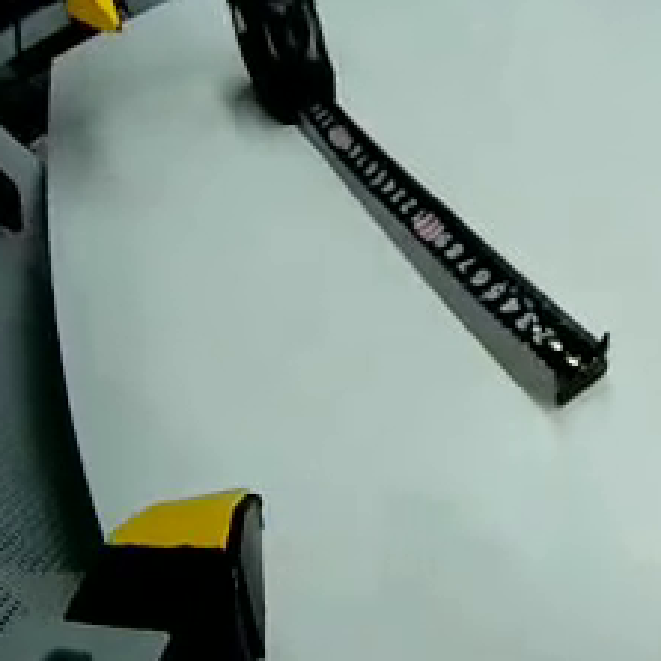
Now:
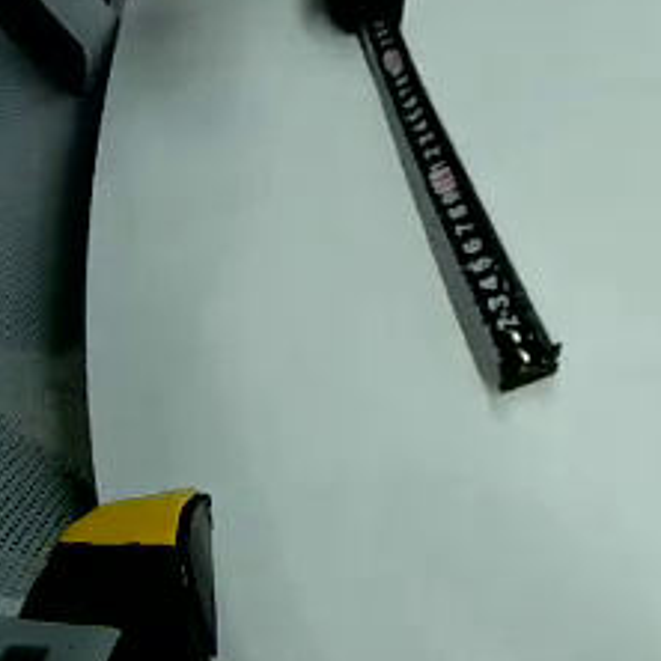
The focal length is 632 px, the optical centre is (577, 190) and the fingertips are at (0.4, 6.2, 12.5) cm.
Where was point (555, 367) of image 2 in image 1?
[605, 365]
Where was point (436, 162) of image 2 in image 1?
[416, 213]
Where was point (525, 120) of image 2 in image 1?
[489, 160]
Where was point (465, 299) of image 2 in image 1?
[490, 325]
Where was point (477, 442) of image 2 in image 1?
[535, 457]
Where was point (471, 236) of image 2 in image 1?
[477, 269]
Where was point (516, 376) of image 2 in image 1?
[571, 384]
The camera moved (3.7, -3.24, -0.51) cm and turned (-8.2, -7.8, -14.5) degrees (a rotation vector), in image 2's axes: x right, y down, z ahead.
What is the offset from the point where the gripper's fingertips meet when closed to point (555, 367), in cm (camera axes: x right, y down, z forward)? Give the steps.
Same point in image 1: (605, 365)
Lens distortion: small
Without the rotation = (605, 365) rotated by (8.2, 7.8, 14.5) degrees = (656, 285)
Parallax in x = 656 - 555 = 101 px
Pixels from centre = 656 - 577 = 79 px
Depth = (focal length × move right - pixels from centre × move ahead) / parallax = (632 × 3.7 - 79 × (-0.51)) / 101 = (2338.4 - (-40.29)) / 101 = 2378.69 / 101 = 23.6 cm
Right of the camera ≈ -0.8 cm
Down from the camera ≈ 6.8 cm
Offset = (right, down, depth) - fingertips = (-0.8, 6.8, 23.6) - (0.4, 6.2, 12.5) = (-1.2, 0.6, 11.1) cm
Between the fingers? no
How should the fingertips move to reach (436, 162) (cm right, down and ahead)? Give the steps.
Same point in image 1: (416, 213)
Lens distortion: small
Without the rotation = (416, 213) rotated by (8.2, 7.8, 14.5) degrees = (514, 94)
Parallax in x = 514 - 436 = 78 px
Pixels from centre = 514 - 577 = -63 px
Depth = (focal length × move right - pixels from centre × move ahead) / parallax = (632 × 3.7 - (-63) × (-0.51)) / 78 = (2338.4 - 32.13) / 78 = 2306.27 / 78 = 29.6 cm
Right of the camera = (x - centre x) × depth / focal length = (436 - 577) × 29.6 / 632 = -6.6 cm
Down from the camera = (y - centre y) × depth / focal length = (162 - 190) × 29.6 / 632 = -1.3 cm
Offset = (right, down, depth) - fingertips = (-6.6, -1.3, 29.6) - (0.4, 6.2, 12.5) = (-7.0, -7.5, 17.1) cm
Between the fingers? no
